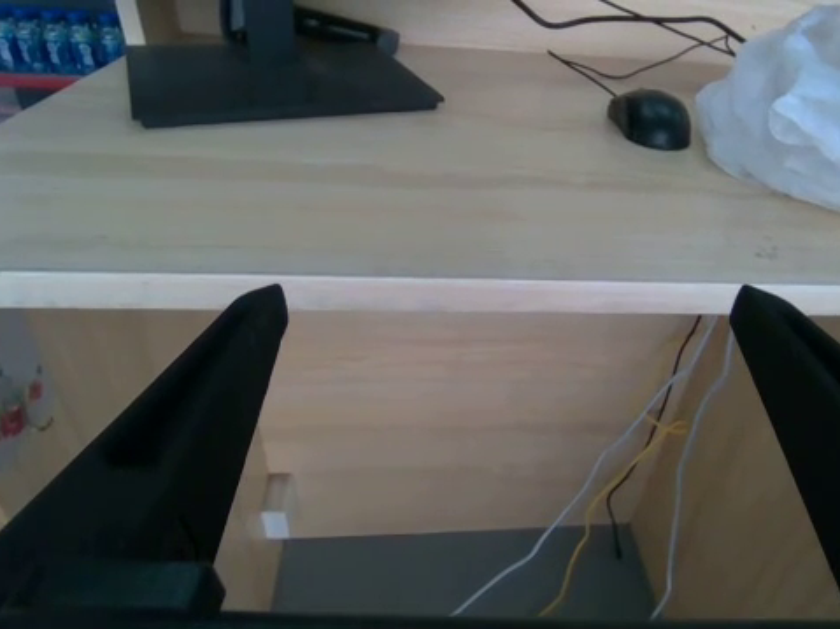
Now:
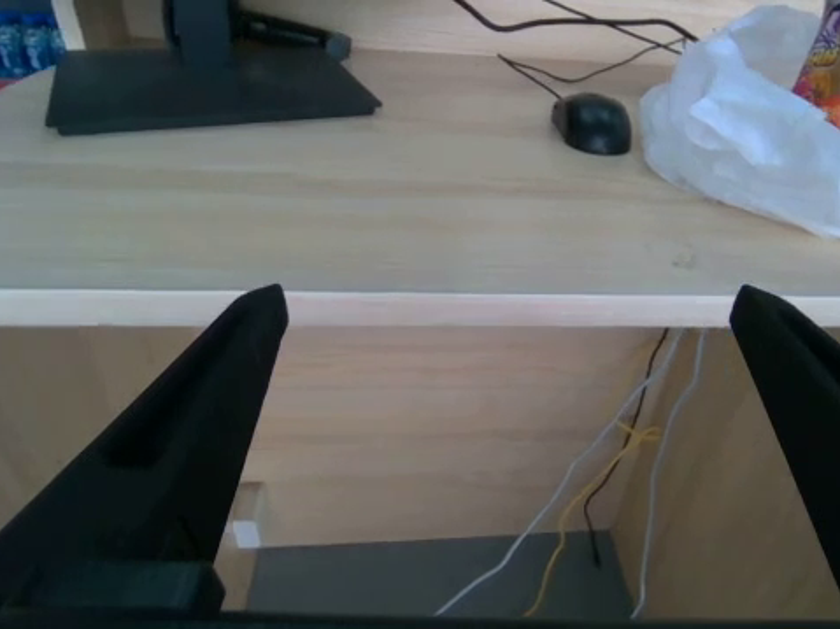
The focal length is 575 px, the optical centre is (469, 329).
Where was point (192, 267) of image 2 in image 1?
[294, 255]
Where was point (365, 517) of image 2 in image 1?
[391, 509]
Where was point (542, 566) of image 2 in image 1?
[566, 559]
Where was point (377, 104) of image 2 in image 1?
[440, 99]
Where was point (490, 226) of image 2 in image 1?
[572, 219]
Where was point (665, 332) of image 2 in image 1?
[695, 325]
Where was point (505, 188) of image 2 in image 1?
[579, 182]
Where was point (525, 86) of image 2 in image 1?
[578, 82]
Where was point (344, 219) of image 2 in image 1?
[431, 211]
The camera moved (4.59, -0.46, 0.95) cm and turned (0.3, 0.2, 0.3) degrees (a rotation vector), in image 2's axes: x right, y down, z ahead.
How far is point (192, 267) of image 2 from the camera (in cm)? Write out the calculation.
Match in image 1: (294, 255)
Lens distortion: small
Corrected for the turn = (294, 255) rotated by (-0.3, -0.2, -0.3) degrees = (292, 259)
Shift in x = 292 − 192 = 100 px
Pixels from centre = 292 − 469 = -177 px
Depth = (focal length × move right − pixels from centre × move ahead) ÷ shift = (575 × 4.59 − (-177) × 0.95) ÷ 100 = (2639.25 − (-168.15)) ÷ 100 = 2807.4 ÷ 100 = 28.1 cm
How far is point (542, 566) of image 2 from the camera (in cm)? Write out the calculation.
Match in image 1: (566, 559)
Lens distortion: small
Corrected for the turn = (566, 559) rotated by (-0.3, -0.2, -0.3) degrees = (565, 562)
Shift in x = 565 − 542 = 23 px
Pixels from centre = 565 − 469 = 96 px
Depth = (focal length × move right − pixels from centre × move ahead) ÷ shift = (575 × 4.59 − 96 × 0.95) ÷ 23 = (2639.25 − 91.2) ÷ 23 = 2548.05 ÷ 23 = 110.8 cm
